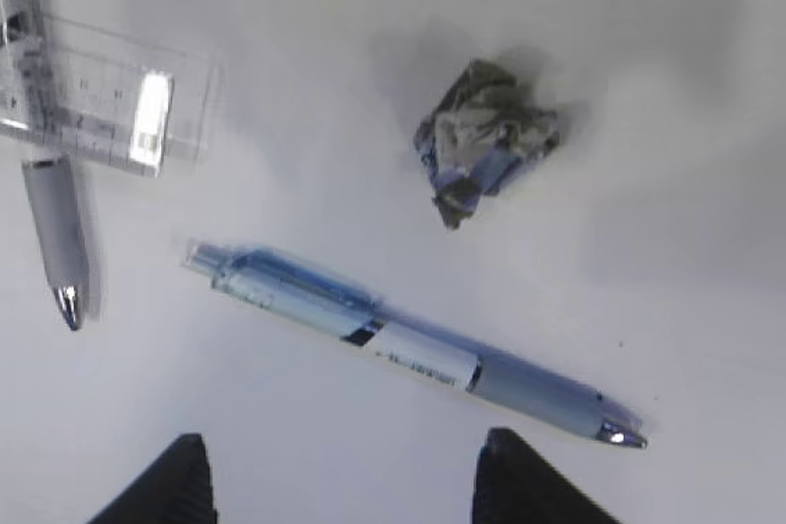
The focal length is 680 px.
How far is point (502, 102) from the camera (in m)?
0.17
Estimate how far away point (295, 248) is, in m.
0.21
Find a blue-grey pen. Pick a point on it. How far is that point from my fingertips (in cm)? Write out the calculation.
Where the fingertips would meet: pixel (338, 451), depth: about 12.1 cm
Blue-grey pen: pixel (260, 277), depth: about 20.4 cm
Ahead = object depth - fingertip depth = 20.4 - 12.1 = 8.3 cm
Right of the fingertips: about -2.4 cm
Down from the fingertips: about -3.5 cm
Straight-line distance = sqrt(ahead^2 + right^2 + down^2) = sqrt(8.3^2 + (-2.4)^2 + (-3.5)^2) = 9.3 cm
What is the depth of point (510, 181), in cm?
18.2
